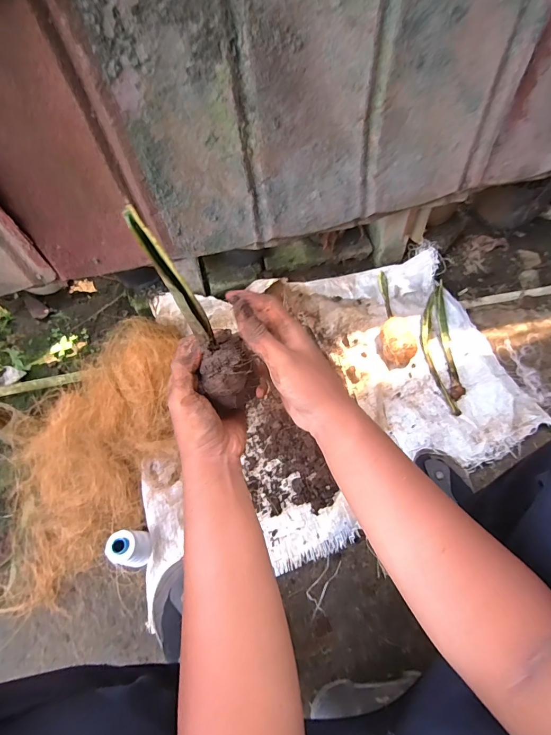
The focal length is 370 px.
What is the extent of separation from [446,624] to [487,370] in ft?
2.12

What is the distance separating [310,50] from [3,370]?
89.1 centimetres

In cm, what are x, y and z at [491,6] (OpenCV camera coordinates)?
(28.6, -47.7, 49.1)

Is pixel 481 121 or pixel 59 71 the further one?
pixel 481 121

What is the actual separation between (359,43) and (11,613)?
1.02 m

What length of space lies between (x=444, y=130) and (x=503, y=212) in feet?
1.42

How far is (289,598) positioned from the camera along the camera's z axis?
25.55 inches

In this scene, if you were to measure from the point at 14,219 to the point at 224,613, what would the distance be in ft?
2.03

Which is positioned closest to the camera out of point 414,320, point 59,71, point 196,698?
point 196,698

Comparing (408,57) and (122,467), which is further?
(122,467)

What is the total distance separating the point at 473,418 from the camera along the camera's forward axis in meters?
0.78

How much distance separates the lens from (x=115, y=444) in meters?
0.70

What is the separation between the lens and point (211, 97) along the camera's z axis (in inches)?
19.64

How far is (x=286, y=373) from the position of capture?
1.064 ft

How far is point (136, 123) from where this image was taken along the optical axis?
505mm

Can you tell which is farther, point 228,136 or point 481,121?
point 481,121

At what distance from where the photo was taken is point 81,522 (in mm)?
659

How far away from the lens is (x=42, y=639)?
0.63 m

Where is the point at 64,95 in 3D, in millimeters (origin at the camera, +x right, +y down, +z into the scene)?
(-262, -338, 461)

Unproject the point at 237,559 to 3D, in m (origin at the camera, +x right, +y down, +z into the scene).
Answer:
(-0.034, 0.170, 0.329)

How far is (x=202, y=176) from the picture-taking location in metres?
0.59

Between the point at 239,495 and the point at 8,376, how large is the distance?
76.2 centimetres

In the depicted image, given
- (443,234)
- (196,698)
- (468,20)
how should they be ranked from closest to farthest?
(196,698) → (468,20) → (443,234)
